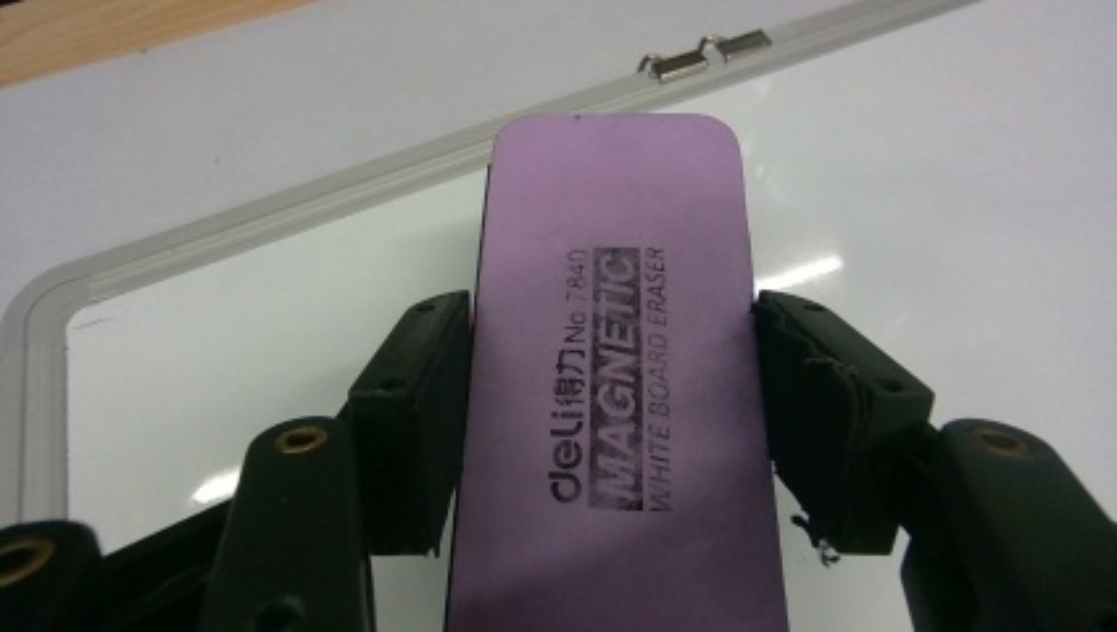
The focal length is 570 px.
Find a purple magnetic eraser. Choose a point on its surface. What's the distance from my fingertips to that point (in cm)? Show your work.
Where the fingertips would meet: pixel (607, 354), depth ≈ 11.4 cm
Purple magnetic eraser: pixel (617, 541), depth ≈ 7.9 cm
Ahead = object depth - fingertip depth = 7.9 - 11.4 = -3.5 cm
Right of the fingertips ≈ -0.1 cm
Down from the fingertips ≈ 2.4 cm
Straight-line distance = sqrt(ahead^2 + right^2 + down^2) = sqrt((-3.5)^2 + (-0.1)^2 + 2.4^2) = 4.2 cm
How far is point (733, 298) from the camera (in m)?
0.092
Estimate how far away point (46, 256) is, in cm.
19.1
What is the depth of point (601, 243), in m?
0.097
